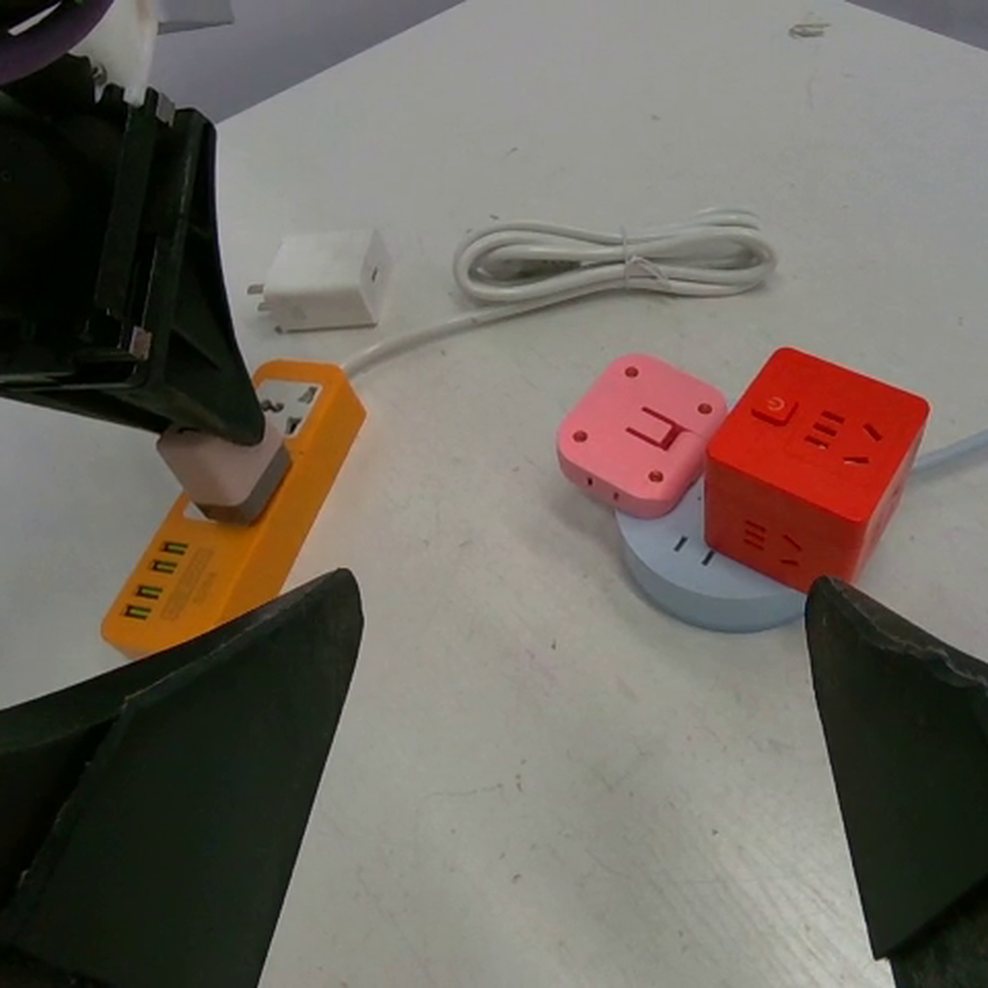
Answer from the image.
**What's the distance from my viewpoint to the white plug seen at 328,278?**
17.3 in.

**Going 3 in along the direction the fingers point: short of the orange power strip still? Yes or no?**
Yes.

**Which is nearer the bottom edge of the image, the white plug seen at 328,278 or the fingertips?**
The fingertips.

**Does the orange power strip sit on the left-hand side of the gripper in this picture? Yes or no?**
Yes.

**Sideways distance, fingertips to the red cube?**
Right: 2.7 in.

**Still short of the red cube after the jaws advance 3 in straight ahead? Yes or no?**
Yes.

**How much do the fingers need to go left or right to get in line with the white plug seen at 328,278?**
Left: 6.0 in.

